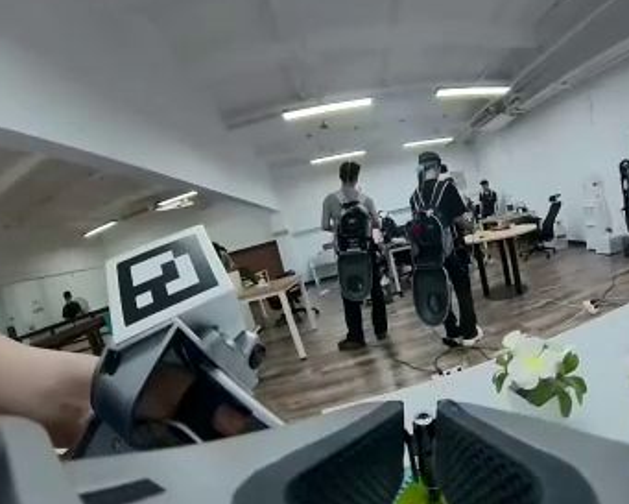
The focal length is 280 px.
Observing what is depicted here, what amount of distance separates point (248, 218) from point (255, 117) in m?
2.020

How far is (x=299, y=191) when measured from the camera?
19.592ft

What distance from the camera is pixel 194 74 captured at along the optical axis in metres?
3.437

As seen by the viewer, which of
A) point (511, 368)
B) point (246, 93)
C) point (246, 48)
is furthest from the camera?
point (246, 93)

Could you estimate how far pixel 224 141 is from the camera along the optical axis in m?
4.523

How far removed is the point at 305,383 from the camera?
7.388ft

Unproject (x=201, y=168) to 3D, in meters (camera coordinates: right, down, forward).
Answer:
(-1.523, -1.078, 3.825)

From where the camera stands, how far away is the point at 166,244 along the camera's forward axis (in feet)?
0.575

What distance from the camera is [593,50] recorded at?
1.989 meters

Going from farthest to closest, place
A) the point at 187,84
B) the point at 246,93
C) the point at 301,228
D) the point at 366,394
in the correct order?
the point at 301,228 → the point at 246,93 → the point at 187,84 → the point at 366,394

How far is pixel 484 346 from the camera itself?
1.772 meters

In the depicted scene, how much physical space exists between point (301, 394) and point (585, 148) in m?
4.947

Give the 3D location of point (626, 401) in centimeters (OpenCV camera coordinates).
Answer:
(42.4, 22.4, 20.0)

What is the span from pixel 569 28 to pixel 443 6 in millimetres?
1760

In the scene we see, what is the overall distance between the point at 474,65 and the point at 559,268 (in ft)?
11.256

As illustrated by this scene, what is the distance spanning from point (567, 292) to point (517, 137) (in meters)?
3.868

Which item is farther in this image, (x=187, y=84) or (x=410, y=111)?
(x=410, y=111)

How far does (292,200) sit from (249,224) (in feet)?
3.213

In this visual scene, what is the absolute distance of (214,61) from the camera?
327.5 cm

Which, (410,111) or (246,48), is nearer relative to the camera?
(246,48)

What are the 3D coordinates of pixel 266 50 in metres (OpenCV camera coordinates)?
(-0.739, -2.431, 3.218)

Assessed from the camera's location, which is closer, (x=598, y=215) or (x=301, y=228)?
(x=598, y=215)

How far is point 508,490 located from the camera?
0.152ft
